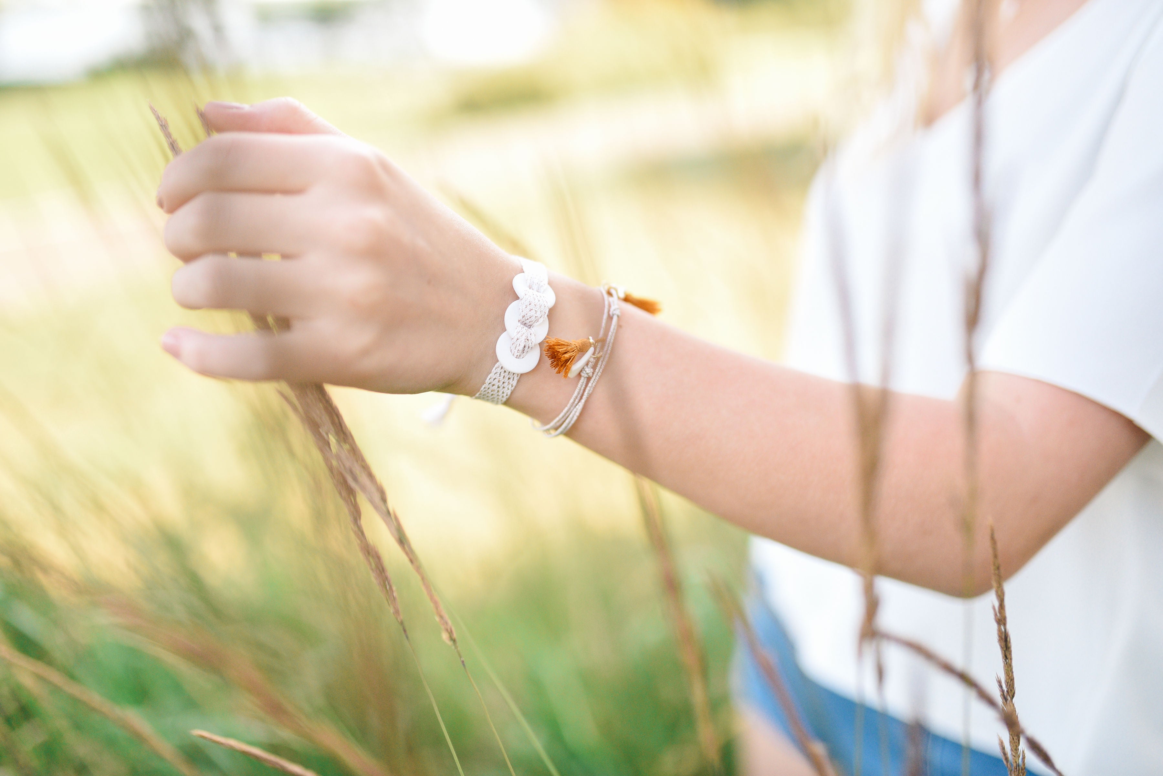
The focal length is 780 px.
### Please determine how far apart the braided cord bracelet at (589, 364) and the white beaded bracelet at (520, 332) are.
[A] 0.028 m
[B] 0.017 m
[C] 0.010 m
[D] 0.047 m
A

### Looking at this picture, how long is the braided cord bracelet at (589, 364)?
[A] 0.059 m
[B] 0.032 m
A

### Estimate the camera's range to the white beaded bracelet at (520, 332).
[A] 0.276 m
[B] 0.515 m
A

